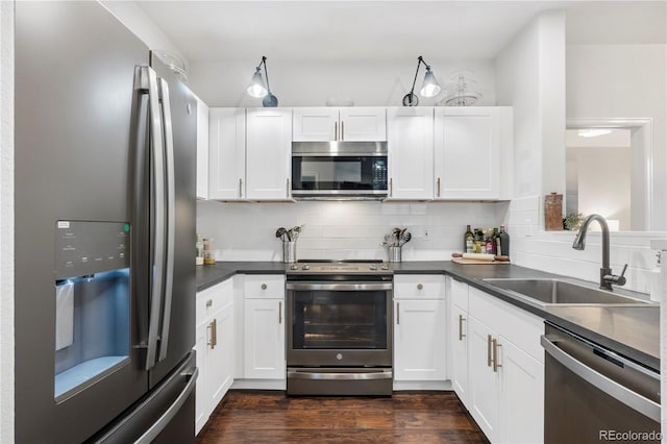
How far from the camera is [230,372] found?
236cm

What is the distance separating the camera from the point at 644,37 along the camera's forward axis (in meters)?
2.63

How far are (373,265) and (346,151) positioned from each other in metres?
0.95

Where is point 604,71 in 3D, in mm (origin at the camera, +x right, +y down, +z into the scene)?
(2189, -1214, 2736)

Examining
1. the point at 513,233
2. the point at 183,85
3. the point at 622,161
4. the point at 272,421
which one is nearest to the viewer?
the point at 183,85

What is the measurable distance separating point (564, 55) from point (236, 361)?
3150mm

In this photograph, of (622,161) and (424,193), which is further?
(622,161)

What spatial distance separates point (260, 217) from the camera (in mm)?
3043

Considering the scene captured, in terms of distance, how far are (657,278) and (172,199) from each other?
196 cm

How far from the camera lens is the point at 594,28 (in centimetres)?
252

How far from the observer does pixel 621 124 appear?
274cm

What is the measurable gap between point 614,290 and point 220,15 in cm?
287

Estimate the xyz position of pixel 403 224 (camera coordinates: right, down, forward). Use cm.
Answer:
(63, 2, 302)

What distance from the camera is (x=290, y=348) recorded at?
244 centimetres

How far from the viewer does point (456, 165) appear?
2717 mm

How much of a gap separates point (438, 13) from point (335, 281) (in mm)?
2011

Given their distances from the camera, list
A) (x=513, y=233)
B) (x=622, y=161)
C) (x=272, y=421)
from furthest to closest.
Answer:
(x=622, y=161) → (x=513, y=233) → (x=272, y=421)

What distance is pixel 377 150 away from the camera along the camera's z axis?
266 centimetres

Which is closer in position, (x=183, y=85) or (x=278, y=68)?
(x=183, y=85)

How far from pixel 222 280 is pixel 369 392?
1.29 meters

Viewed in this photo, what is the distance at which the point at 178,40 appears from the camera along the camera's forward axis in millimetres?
2699

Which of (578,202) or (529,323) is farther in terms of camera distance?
(578,202)

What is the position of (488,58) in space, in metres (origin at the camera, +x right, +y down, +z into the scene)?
(1.38, -1.46, 3.03)
